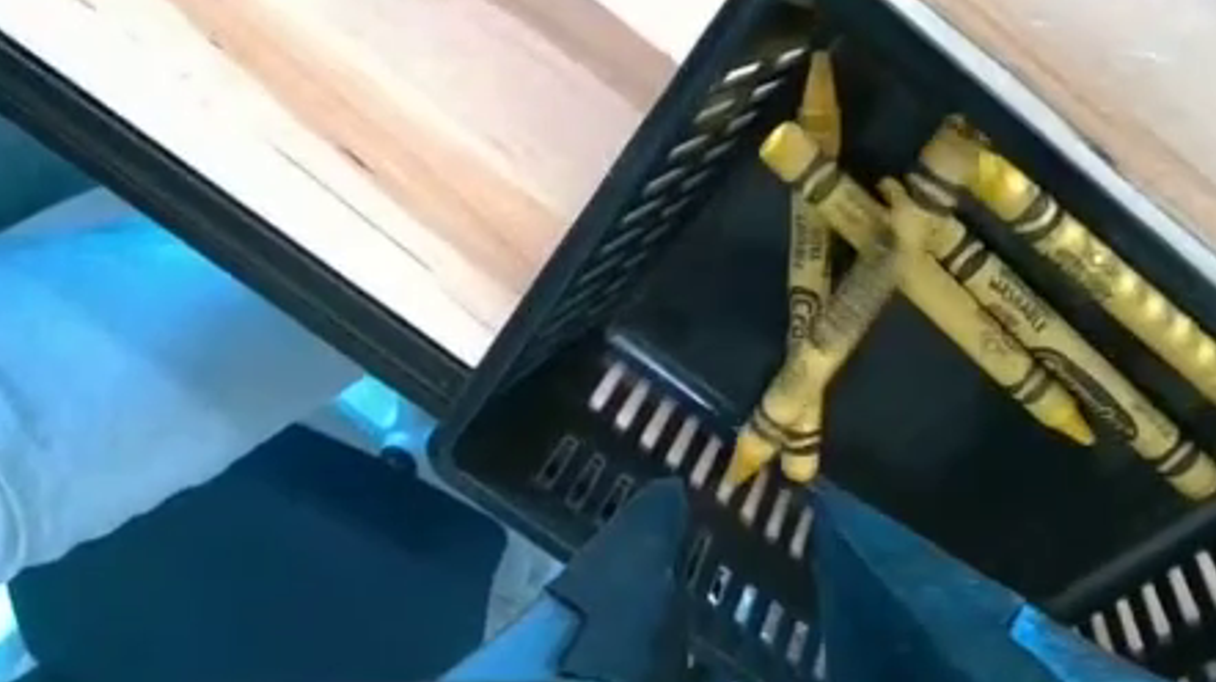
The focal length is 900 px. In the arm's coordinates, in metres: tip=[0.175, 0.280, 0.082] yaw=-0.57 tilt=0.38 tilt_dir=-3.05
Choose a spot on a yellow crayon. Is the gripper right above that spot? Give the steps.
Yellow crayon: pixel (796, 290)
Where the gripper would land: (865, 255)
Offset right in the image ≈ -0.012 m
Offset up in the image ≈ -0.010 m
Image right, in the arm's axes = (cos(yaw), sin(yaw)) = (cos(-0.57), sin(-0.57)) = (0.842, -0.540)
Image up, in the arm's axes = (-sin(yaw), cos(yaw)) = (0.540, 0.842)
Move = offset right · image right + offset up · image up = -0.012 · (0.842, -0.540) + (-0.010) · (0.540, 0.842) = (-0.016, -0.002) m
New position = tip + move = (0.175, 0.280) + (-0.016, -0.002) = (0.159, 0.278) m
Length of the move = √((-0.016)² + (-0.002)²) = 0.016 m
Lined up (within 0.02 m)? 0.016 < 0.02, so yes
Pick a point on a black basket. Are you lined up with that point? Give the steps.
Black basket: pixel (947, 400)
Where the gripper would land: (865, 255)
Offset right in the image ≈ 0.020 m
Offset up in the image ≈ -0.037 m
Image right, in the arm's axes = (cos(yaw), sin(yaw)) = (cos(-0.57), sin(-0.57)) = (0.842, -0.540)
Image up, in the arm's axes = (-sin(yaw), cos(yaw)) = (0.540, 0.842)
Move = offset right · image right + offset up · image up = 0.020 · (0.842, -0.540) + (-0.037) · (0.540, 0.842) = (-0.003, -0.042) m
New position = tip + move = (0.175, 0.280) + (-0.003, -0.042) = (0.172, 0.238) m
Length of the move = √((-0.003)² + (-0.042)²) = 0.042 m
Lined up (within 0.02 m)? 0.042 ≥ 0.02, so no
